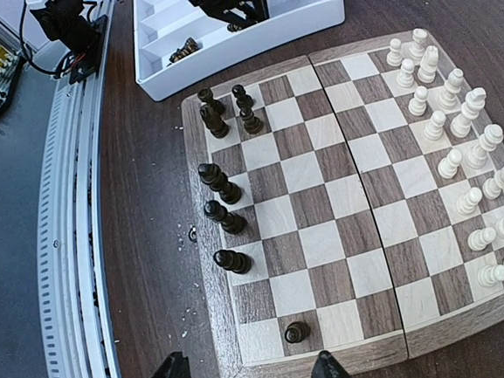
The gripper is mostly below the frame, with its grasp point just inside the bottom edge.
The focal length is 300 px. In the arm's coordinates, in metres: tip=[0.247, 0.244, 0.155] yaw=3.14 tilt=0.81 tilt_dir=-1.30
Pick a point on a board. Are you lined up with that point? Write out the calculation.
Board: at (354, 240)
Going straight down, the gripper lands at: (289, 341)
Error right in the image ≈ 0.049 m
Error up in the image ≈ 0.068 m
Image right, in the arm's axes = (cos(yaw), sin(yaw)) = (cos(3.14), sin(3.14)) = (-1.000, 0.002)
Image up, in the arm's axes = (-sin(yaw), cos(yaw)) = (-0.002, -1.000)
Move = error right * image right + error up * image up = 0.049 * (-1.000, 0.002) + 0.068 * (-0.002, -1.000) = (-0.049, -0.068) m
New position = tip + move = (0.247, 0.244) + (-0.049, -0.068) = (0.198, 0.176) m
Distance to move = sqrt((-0.049)^2 + (-0.068)^2) = 0.084 m
Lined up (within 0.02 m)? 0.084 >= 0.02, so no
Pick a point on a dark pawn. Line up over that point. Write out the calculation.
Dark pawn: at (231, 261)
Going straight down, the gripper lands at: (289, 341)
Error right in the image ≈ -0.036 m
Error up in the image ≈ 0.055 m
Image right, in the arm's axes = (cos(yaw), sin(yaw)) = (cos(3.14), sin(3.14)) = (-1.000, 0.002)
Image up, in the arm's axes = (-sin(yaw), cos(yaw)) = (-0.002, -1.000)
Move = error right * image right + error up * image up = -0.036 * (-1.000, 0.002) + 0.055 * (-0.002, -1.000) = (0.036, -0.055) m
New position = tip + move = (0.247, 0.244) + (0.036, -0.055) = (0.283, 0.189) m
Distance to move = sqrt(0.036^2 + (-0.055)^2) = 0.066 m
Lined up before moving (within 0.02 m)? 0.066 >= 0.02, so no
